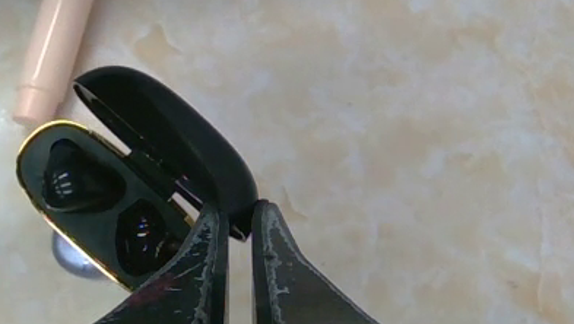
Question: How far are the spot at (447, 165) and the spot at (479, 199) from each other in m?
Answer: About 0.032 m, straight-line.

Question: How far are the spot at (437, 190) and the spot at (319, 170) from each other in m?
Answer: About 0.084 m, straight-line.

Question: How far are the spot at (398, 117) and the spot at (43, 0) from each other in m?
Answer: About 0.262 m, straight-line.

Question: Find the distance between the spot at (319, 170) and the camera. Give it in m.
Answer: I'd say 0.439 m.

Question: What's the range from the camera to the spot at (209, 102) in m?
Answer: About 0.442 m.

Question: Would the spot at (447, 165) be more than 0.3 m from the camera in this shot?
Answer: yes

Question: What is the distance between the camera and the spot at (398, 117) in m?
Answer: Its depth is about 0.459 m.

